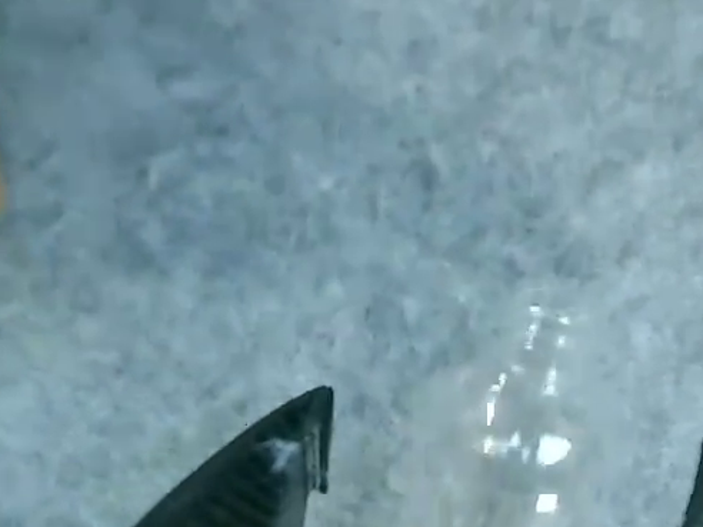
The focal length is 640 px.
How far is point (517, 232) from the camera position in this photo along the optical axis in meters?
0.138

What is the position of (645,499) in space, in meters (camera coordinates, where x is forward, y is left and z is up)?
(0.155, -0.074, -0.059)

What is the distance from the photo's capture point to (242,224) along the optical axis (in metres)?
0.142

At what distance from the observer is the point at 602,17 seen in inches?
4.94

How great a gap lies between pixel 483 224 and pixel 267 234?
4.7 cm

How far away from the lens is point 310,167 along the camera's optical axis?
5.41 inches

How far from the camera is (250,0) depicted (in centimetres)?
12.9

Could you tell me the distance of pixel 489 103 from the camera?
0.431 ft

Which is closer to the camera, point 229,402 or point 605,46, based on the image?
point 605,46

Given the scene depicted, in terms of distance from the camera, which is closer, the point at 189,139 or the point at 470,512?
the point at 189,139

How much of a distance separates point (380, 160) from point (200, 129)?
1.48 inches

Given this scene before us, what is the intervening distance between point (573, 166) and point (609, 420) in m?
0.062

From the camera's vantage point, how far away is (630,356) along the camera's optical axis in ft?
0.475

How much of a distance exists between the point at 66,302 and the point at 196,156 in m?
0.046

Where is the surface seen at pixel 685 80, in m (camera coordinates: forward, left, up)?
(0.128, -0.067, 0.037)

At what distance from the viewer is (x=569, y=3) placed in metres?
0.125

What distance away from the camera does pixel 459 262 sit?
0.141 m

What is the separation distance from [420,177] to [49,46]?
7.8 centimetres

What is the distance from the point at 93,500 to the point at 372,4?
0.136 meters

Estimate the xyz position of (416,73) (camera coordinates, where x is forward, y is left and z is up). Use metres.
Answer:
(0.131, -0.013, 0.038)
